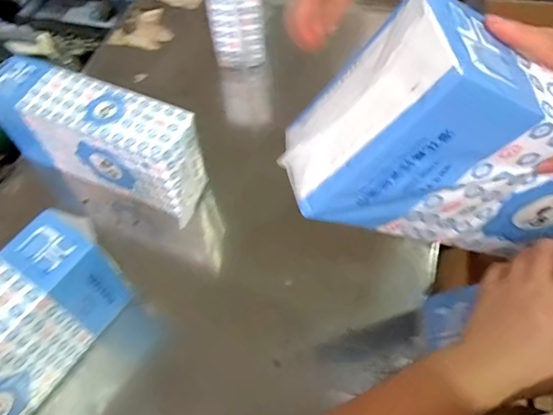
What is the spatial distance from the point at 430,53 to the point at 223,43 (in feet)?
2.209

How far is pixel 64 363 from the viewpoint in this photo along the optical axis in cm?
59.7

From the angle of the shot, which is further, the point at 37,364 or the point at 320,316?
the point at 320,316

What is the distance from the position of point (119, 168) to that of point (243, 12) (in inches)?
13.89

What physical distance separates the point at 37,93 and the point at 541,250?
2.182 ft

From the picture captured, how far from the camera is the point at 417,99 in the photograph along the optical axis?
27.1 cm

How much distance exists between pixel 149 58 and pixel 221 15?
0.222 m

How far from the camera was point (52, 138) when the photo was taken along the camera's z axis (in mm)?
683

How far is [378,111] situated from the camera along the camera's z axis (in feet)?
0.966

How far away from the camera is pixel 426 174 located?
0.323 m

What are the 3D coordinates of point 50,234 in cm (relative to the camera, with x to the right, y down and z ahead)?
(-26.9, 3.3, 54.4)

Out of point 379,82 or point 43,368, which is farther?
point 43,368

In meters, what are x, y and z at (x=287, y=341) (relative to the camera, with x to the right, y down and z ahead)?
(0.015, 0.176, 0.607)

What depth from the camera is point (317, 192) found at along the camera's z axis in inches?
13.63

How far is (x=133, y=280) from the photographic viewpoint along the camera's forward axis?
2.433 ft

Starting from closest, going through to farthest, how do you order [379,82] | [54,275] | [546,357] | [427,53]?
[427,53] < [379,82] < [546,357] < [54,275]

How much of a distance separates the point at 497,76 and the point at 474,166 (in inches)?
2.70

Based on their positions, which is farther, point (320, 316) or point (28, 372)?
point (320, 316)

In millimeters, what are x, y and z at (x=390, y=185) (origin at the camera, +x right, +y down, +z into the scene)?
(81, -16, 328)

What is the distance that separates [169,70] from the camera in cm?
94.8

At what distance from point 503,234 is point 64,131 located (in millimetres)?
575

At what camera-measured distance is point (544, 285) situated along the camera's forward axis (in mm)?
356

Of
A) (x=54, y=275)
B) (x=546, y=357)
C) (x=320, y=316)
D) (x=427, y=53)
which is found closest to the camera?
(x=427, y=53)
